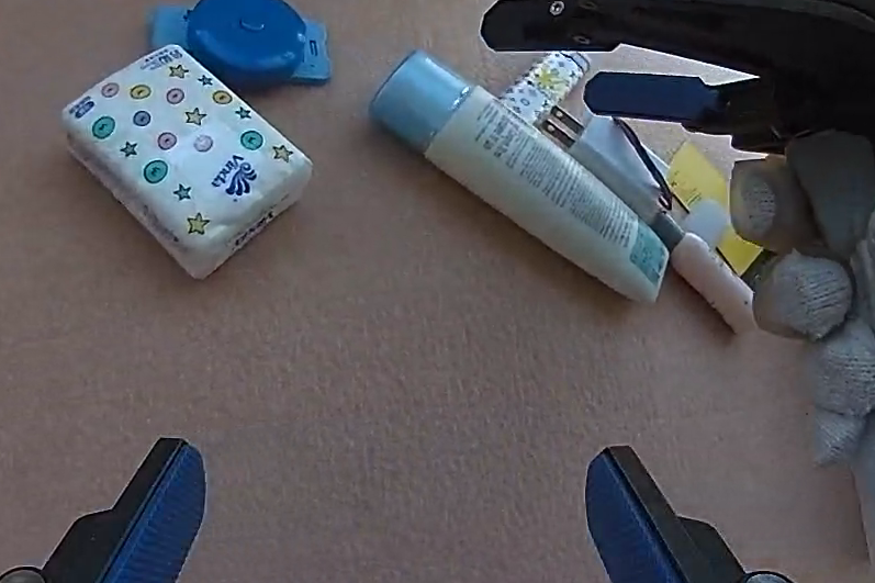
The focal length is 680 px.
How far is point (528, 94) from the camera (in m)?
0.306
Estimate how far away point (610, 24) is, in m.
0.173
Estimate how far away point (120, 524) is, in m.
0.088
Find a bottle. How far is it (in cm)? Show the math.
Location: (437, 112)
Edges: (389, 75), (661, 277)
Span in pixels = √((661 - 389)² + (277 - 75)²) = 339 px
True span ≈ 14.0 cm
Depth = focal length × true span / span in pixels = 680 × 14.0 / 339 = 28.1 cm
